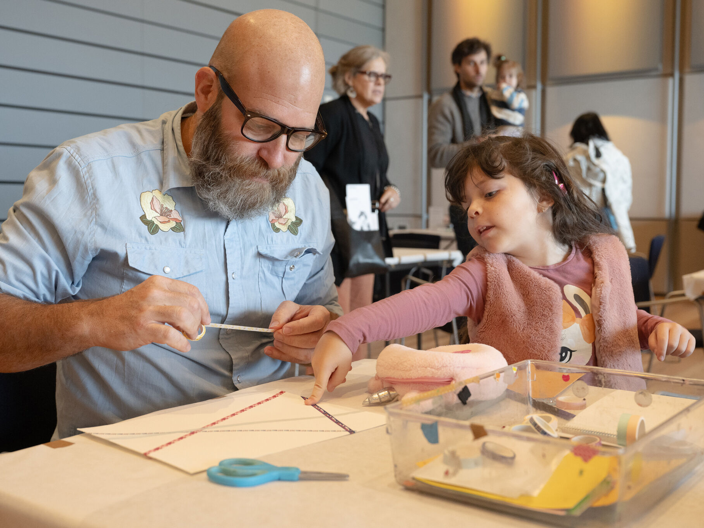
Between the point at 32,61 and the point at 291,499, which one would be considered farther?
the point at 32,61

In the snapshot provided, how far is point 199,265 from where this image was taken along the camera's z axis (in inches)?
49.8

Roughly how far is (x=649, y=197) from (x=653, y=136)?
633mm

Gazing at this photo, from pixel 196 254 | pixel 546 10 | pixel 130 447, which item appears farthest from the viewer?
pixel 546 10

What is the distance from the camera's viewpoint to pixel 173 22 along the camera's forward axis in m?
5.57

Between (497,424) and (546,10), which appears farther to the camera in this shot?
(546,10)

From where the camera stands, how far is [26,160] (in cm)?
463

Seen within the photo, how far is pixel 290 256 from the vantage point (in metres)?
1.41

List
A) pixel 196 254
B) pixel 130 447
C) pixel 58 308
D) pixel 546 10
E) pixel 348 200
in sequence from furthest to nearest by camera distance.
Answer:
pixel 546 10, pixel 348 200, pixel 196 254, pixel 58 308, pixel 130 447

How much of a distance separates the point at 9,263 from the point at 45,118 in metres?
4.12

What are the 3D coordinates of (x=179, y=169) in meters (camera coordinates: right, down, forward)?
(-0.35, -0.19, 1.29)

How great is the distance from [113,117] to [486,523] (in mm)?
5189

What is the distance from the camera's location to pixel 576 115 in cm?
712

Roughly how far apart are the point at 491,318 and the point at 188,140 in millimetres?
740

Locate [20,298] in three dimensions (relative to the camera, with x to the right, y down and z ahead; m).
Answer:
(-0.55, 0.06, 1.07)

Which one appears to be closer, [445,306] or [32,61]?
[445,306]

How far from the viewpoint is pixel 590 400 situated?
0.85 m

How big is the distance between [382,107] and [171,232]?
733cm

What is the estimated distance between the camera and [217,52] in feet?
4.38

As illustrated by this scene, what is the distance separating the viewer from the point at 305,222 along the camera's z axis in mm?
1472

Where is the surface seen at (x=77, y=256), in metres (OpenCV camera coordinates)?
(-0.50, -0.01, 1.16)

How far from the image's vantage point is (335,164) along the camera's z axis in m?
3.01

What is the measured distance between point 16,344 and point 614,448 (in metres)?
0.89
